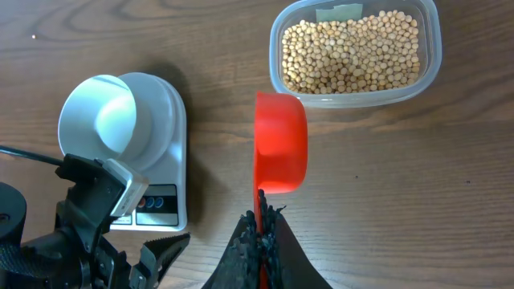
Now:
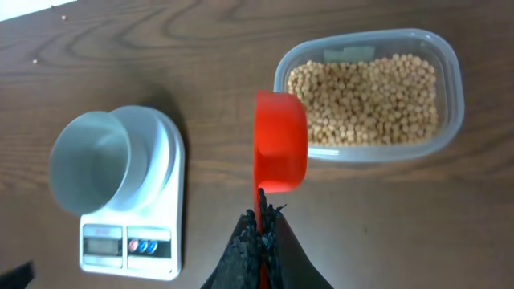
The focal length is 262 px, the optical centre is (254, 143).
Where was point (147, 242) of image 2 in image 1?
[154, 199]
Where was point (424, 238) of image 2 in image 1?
[408, 181]
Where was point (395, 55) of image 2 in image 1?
[382, 12]
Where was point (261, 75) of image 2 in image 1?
[257, 40]
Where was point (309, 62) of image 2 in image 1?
[302, 22]
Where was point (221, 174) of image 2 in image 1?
[222, 134]
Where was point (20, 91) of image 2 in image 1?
[21, 66]
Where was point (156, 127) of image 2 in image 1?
[158, 93]
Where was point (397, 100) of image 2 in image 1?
[383, 53]
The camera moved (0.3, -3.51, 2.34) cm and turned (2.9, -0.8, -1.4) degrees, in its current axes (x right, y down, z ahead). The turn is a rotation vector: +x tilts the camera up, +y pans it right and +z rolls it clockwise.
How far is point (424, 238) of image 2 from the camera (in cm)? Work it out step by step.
Same point in image 1: (408, 181)
Lens distortion: small
With the camera's turn undone = (408, 181) rotated by (-2.9, 0.8, 1.4) degrees = (413, 199)
Disparity in y = 199 − 238 = -39 px
Pixels from centre = 199 − 143 = 56 px
Depth = (focal length × move down − pixels from centre × move ahead) / disparity = (262 × (-3.51) − 56 × 2.34) / (-39) = (-919.62 − 131.04) / (-39) = -1050.66 / (-39) = 26.9 cm
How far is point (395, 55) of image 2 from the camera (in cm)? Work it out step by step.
Same point in image 1: (382, 12)
Lens distortion: small
With the camera's turn undone = (382, 12) rotated by (-2.9, 0.8, 1.4) degrees = (386, 30)
Disparity in y = 30 − 55 = -25 px
Pixels from centre = 30 − 143 = -113 px
Depth = (focal length × move down − pixels from centre × move ahead) / disparity = (262 × (-3.51) − (-113) × 2.34) / (-25) = (-919.62 − (-264.42)) / (-25) = -655.2 / (-25) = 26.2 cm
